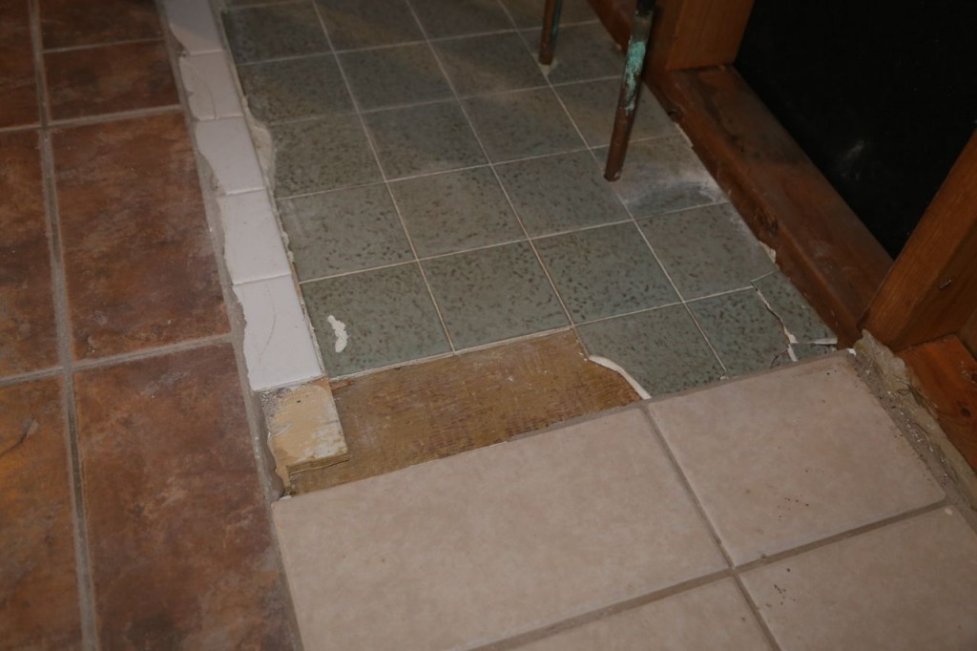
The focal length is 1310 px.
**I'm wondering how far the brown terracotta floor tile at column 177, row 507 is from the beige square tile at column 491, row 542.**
22.0 centimeters.

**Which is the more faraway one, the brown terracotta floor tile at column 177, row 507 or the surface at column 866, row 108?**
The surface at column 866, row 108.

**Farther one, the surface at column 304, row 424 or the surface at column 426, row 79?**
The surface at column 426, row 79.

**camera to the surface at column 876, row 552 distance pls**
91.4 centimeters.

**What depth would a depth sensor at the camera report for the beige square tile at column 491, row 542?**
90.6 centimeters.

